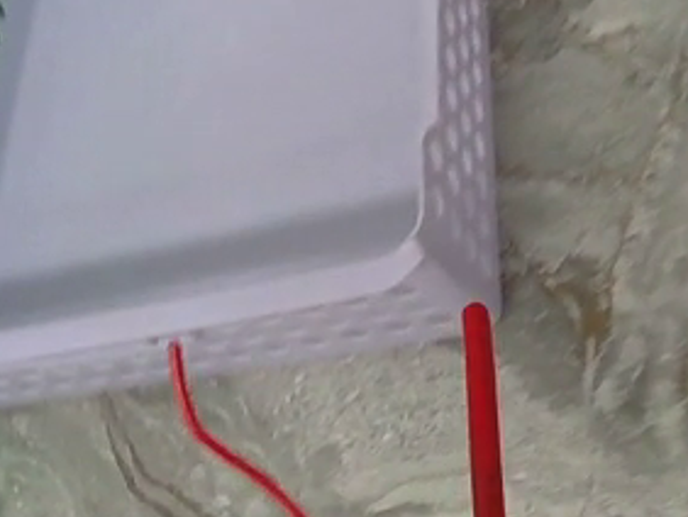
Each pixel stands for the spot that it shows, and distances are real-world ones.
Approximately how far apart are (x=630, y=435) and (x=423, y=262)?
0.093m

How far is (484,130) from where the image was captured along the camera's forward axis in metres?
0.318

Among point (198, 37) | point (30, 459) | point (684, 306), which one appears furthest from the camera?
point (198, 37)

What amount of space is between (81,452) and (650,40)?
0.851ft

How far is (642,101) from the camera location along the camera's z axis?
32.1 centimetres

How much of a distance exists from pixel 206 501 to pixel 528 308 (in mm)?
130

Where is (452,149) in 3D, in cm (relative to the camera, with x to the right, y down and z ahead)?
(3.2, -3.2, 27.6)

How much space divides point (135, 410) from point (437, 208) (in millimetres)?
168

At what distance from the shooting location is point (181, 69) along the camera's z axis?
0.429 meters

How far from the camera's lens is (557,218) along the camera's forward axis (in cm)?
31.9

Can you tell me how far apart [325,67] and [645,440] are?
0.654 ft

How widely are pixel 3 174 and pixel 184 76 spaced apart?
0.095 m

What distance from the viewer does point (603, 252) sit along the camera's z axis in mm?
307

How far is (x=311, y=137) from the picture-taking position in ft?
1.246

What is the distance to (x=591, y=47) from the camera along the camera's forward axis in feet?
1.112

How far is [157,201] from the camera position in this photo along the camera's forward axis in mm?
404

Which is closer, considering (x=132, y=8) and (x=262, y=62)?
(x=262, y=62)

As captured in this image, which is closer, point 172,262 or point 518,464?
point 518,464

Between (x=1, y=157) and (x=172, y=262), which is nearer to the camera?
(x=172, y=262)

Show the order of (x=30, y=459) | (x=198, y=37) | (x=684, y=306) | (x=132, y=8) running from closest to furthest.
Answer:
1. (x=684, y=306)
2. (x=30, y=459)
3. (x=198, y=37)
4. (x=132, y=8)

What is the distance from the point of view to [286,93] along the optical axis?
39.5cm

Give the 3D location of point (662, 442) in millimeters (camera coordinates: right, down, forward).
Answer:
(94, 55, 275)

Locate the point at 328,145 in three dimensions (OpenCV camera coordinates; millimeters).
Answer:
(-5, -44, 375)
